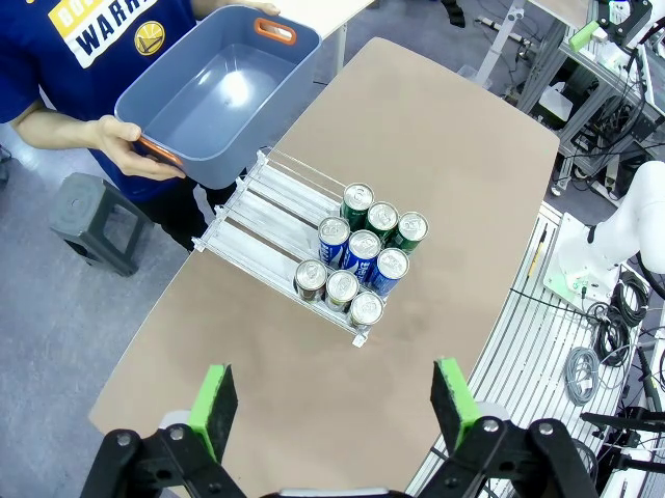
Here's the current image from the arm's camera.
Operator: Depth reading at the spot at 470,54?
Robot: 6.8 ft
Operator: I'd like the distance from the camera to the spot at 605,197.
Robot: 6.1 ft
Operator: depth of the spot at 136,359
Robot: 2.0 ft
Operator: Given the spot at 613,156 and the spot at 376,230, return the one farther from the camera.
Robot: The spot at 613,156
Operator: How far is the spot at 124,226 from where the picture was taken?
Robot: 5.2 ft
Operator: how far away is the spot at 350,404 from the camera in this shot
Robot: 2.1 ft
